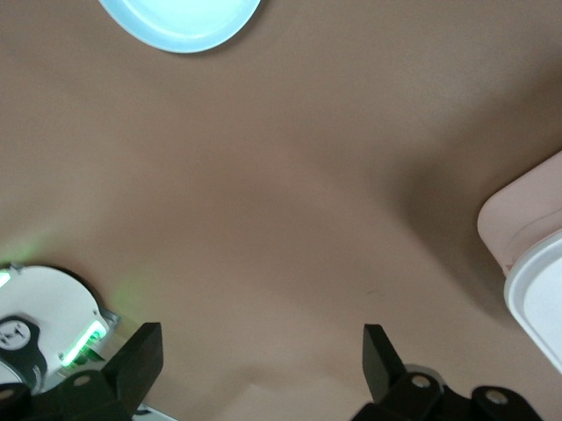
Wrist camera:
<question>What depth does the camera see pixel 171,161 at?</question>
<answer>16.8in</answer>
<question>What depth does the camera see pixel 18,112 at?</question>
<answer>16.3in</answer>
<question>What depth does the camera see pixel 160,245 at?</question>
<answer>19.3in</answer>
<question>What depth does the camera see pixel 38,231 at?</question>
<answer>19.6in</answer>
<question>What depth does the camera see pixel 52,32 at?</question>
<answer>14.5in</answer>
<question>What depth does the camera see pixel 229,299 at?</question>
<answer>20.8in</answer>
